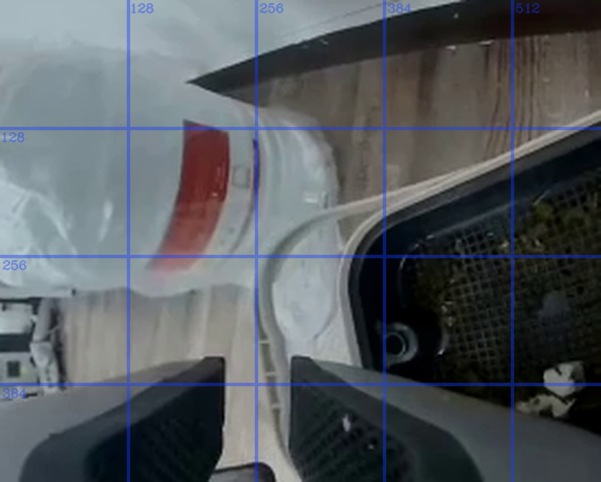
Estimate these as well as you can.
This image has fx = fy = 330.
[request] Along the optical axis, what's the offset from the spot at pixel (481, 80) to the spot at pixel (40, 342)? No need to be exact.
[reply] ~1.49 metres
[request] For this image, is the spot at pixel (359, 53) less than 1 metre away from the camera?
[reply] Yes
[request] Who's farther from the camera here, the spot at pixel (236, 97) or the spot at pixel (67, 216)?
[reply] The spot at pixel (236, 97)
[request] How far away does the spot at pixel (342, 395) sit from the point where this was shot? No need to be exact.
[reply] ~0.09 metres
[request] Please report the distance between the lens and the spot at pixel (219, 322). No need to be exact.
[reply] ~0.66 metres
